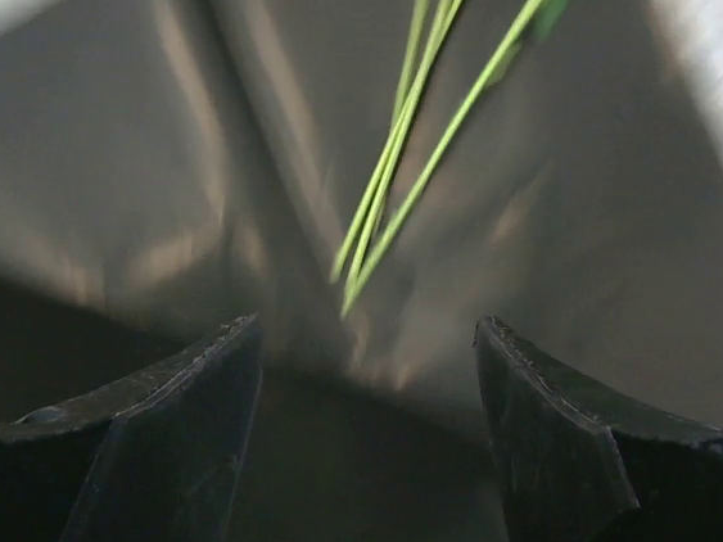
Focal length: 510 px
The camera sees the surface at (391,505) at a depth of 34 centimeters.
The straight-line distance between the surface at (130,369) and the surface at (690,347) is 37 centimeters.
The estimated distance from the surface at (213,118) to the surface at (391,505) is 29 centimeters.
